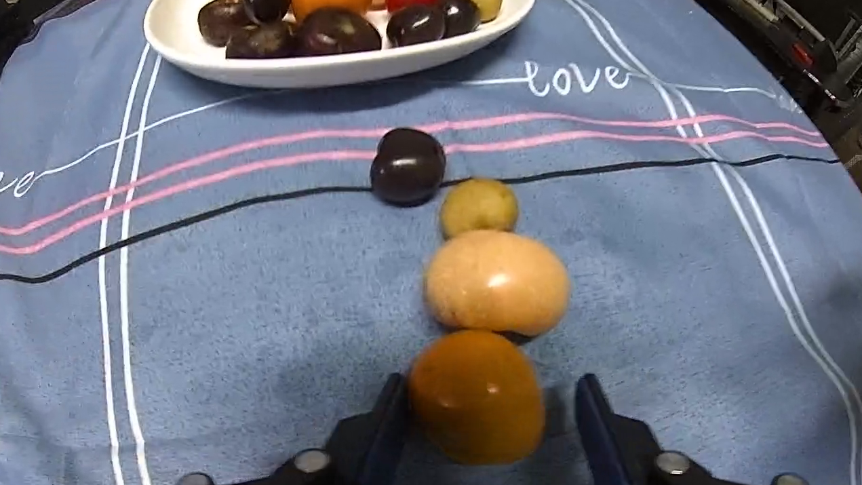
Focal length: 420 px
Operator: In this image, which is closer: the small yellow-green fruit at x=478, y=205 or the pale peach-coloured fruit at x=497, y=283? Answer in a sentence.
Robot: Comparing the small yellow-green fruit at x=478, y=205 and the pale peach-coloured fruit at x=497, y=283, the smaller distance from the camera belongs to the pale peach-coloured fruit.
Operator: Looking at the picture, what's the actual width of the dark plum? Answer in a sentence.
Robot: The dark plum measures 2.8 centimeters across.
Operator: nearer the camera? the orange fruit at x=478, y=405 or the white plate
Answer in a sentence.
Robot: Between the orange fruit at x=478, y=405 and the white plate, the lens is nearest to the orange fruit.
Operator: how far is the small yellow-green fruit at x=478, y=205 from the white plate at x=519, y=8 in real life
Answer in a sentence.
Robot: The distance separating the white plate and the small yellow-green fruit at x=478, y=205 is roughly 15.0 centimeters.
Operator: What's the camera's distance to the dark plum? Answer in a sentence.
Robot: The distance from the camera to the dark plum is 15.1 centimeters.
